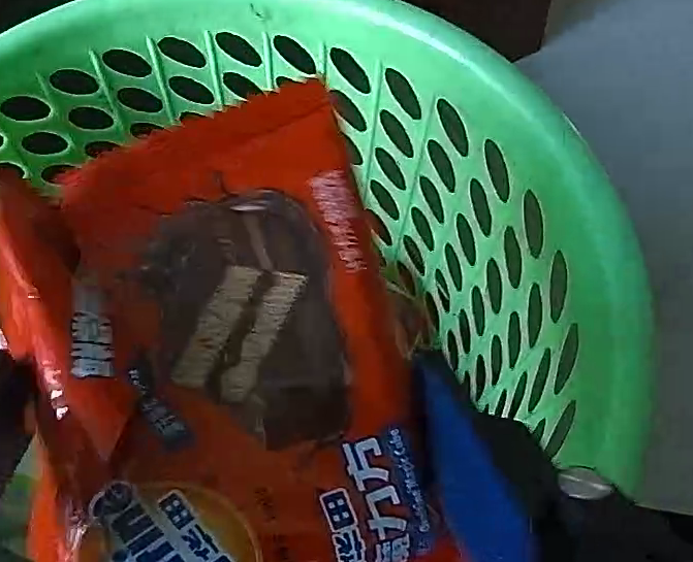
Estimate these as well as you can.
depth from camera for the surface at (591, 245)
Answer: 17.5 cm
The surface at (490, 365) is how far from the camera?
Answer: 25.2 cm
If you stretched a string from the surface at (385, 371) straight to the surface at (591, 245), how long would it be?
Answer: 9.3 cm
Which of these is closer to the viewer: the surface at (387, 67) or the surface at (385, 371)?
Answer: The surface at (385, 371)
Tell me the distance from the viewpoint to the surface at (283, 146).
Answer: 12.5 cm
